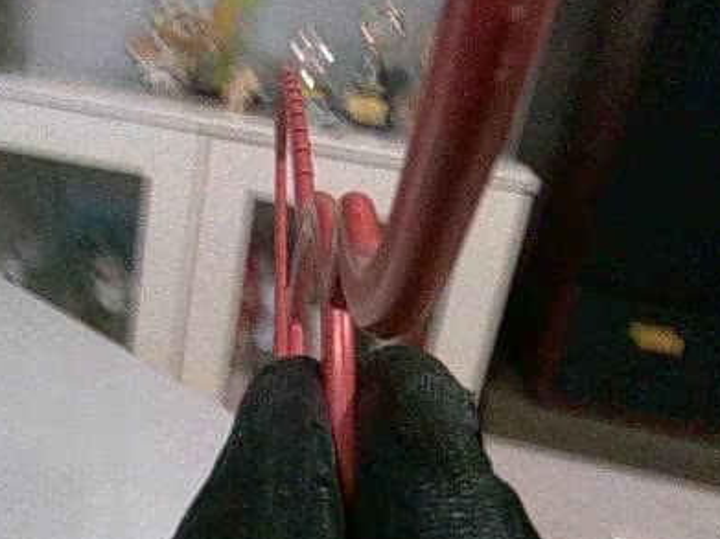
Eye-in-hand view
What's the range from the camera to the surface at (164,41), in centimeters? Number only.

113.5

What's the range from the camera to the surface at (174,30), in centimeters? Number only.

114.0

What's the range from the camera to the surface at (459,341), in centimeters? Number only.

87.7

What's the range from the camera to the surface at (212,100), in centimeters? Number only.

111.7

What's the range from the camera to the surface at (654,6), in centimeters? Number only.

86.0

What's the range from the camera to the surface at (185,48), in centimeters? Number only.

113.5

